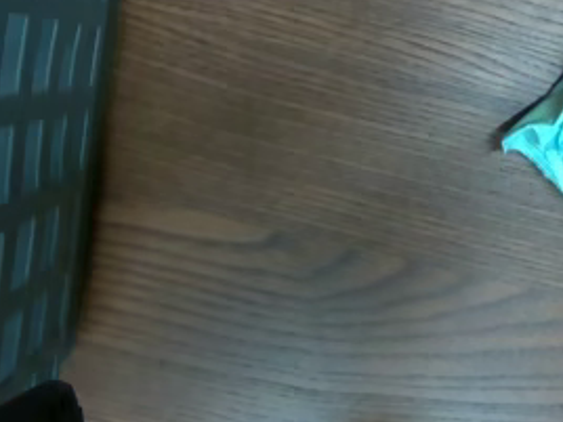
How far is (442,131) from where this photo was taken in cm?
33.1

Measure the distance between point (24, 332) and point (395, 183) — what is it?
0.173 m

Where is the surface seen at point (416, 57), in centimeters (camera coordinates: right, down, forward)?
(6.6, -7.5, 32.6)

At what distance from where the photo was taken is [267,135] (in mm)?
350

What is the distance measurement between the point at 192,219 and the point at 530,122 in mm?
177

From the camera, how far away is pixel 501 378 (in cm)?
34.9

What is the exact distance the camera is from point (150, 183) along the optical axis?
0.368 meters

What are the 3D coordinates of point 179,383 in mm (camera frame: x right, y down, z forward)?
(-52, 91, 387)

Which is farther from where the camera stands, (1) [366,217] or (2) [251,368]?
(2) [251,368]

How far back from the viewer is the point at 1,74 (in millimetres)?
236

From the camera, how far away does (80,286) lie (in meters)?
0.379

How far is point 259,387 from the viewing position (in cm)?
37.8

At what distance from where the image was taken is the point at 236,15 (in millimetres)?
341

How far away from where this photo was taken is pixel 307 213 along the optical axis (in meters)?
0.354

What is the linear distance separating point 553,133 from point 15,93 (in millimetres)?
213

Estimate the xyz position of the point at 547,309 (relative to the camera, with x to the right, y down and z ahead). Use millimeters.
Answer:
(137, 52, 337)

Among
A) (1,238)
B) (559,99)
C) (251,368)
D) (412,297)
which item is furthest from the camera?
(251,368)

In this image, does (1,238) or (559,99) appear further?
(559,99)

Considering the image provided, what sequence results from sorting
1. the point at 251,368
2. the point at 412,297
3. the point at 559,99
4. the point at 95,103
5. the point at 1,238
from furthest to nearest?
1. the point at 251,368
2. the point at 412,297
3. the point at 95,103
4. the point at 559,99
5. the point at 1,238

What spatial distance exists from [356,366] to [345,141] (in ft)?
0.391

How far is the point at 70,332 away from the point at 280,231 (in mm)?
113

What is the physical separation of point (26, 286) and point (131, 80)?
0.390 feet
